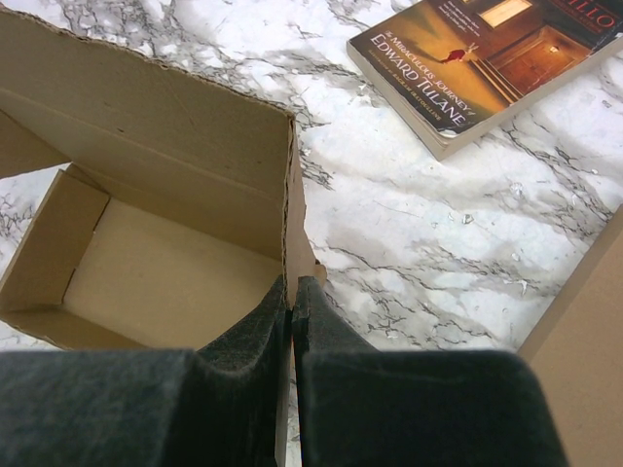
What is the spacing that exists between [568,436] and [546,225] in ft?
0.453

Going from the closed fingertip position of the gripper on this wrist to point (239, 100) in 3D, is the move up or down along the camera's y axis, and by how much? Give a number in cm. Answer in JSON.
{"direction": "up", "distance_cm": 5.3}

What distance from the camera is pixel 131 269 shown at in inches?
10.90

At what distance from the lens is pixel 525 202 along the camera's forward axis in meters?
0.279

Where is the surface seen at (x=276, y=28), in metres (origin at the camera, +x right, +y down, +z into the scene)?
(-0.033, -0.186, 0.343)

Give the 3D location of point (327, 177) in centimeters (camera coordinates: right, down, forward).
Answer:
(1.1, -4.4, 29.5)

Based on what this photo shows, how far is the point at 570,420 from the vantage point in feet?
0.673

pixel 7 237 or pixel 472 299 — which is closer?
pixel 472 299

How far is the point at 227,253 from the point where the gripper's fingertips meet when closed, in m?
0.137

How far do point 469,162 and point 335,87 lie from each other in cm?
12.6

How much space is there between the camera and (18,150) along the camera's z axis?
0.199m

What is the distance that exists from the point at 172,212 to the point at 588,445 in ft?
0.903

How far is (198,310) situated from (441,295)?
16.9 cm

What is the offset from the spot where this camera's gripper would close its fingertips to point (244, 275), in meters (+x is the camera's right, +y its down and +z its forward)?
(-0.041, 0.010, 0.121)

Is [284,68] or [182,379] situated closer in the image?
[182,379]

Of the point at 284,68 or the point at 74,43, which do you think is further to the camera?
the point at 284,68

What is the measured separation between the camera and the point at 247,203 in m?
0.176

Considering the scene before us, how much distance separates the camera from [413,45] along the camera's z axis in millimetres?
309

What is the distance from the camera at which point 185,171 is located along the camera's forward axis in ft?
0.549

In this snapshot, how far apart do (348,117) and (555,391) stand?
23.3 cm

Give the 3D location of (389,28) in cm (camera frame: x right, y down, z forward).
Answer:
(6.4, -17.3, 31.8)

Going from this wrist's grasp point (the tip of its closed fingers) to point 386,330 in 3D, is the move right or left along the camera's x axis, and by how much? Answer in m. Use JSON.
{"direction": "right", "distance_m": 0.056}

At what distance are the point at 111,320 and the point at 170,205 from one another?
10.1 cm

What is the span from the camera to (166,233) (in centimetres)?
28.2

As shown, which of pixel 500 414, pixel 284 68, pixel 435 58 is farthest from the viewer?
pixel 284 68

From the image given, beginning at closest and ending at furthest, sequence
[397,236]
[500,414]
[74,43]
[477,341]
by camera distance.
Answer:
[500,414]
[74,43]
[477,341]
[397,236]

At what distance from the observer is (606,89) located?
0.996ft
